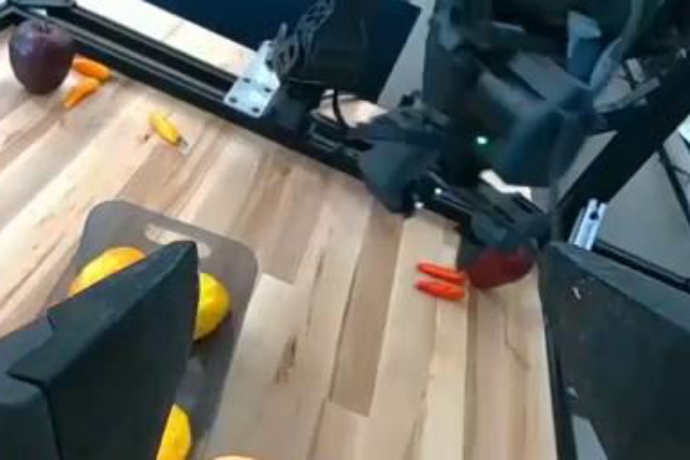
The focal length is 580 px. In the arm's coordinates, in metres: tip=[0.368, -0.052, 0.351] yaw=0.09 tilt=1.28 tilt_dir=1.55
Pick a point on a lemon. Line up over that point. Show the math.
Lemon: pixel (214, 293)
Spot straight below the gripper: below the image
Offset right in the image ≈ 0.005 m
Offset up in the image ≈ 0.243 m
Image right, in the arm's axes = (cos(yaw), sin(yaw)) = (cos(0.09), sin(0.09)) = (0.996, 0.090)
Image up, in the arm's axes = (-sin(yaw), cos(yaw)) = (-0.090, 0.996)
Move = offset right × image right + offset up × image up = 0.005 × (0.996, 0.090) + 0.243 × (-0.090, 0.996) = (-0.017, 0.242) m
Goal = tip + move = (0.368, -0.052) + (-0.017, 0.242) = (0.351, 0.190) m
Length of the move = √((-0.017)² + 0.242²) = 0.243 m
Lined up before the move (within 0.02 m)? 0.243 ≥ 0.02, so no
